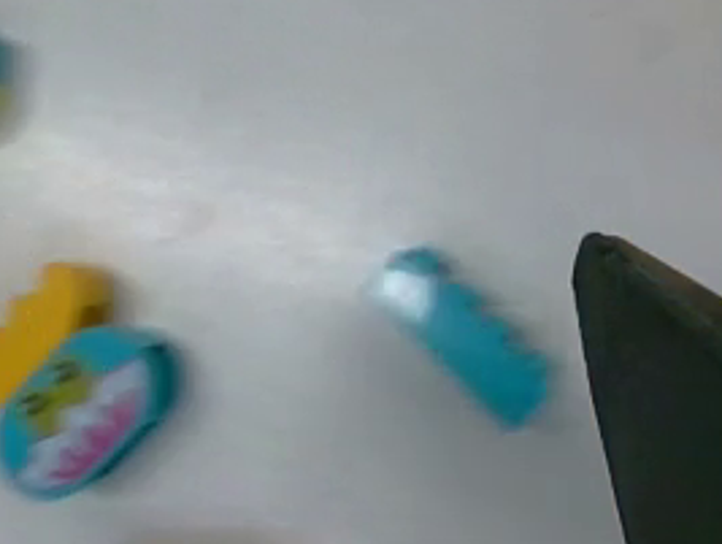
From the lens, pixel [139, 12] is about 38.6 centimeters away.
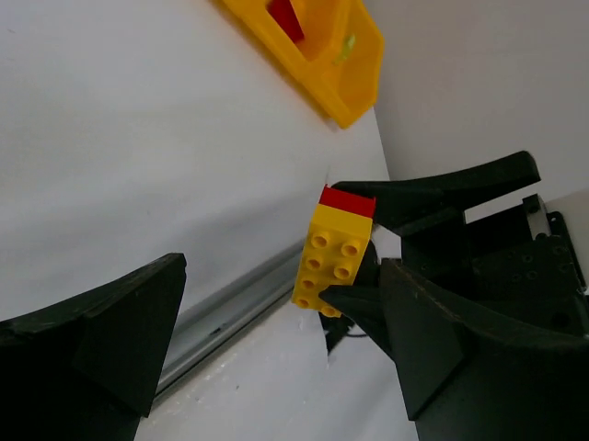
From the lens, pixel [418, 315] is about 10.1 centimeters away.
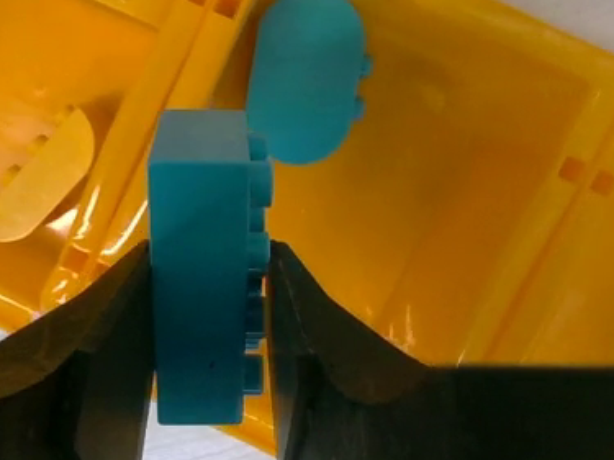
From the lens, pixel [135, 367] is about 11.4 centimeters away.
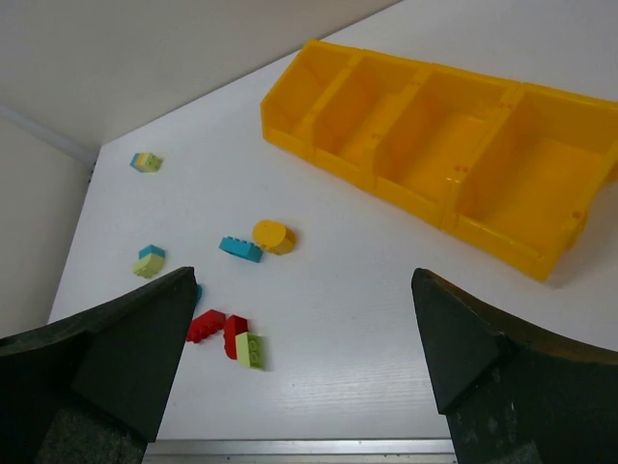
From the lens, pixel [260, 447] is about 47.5 centimeters away.
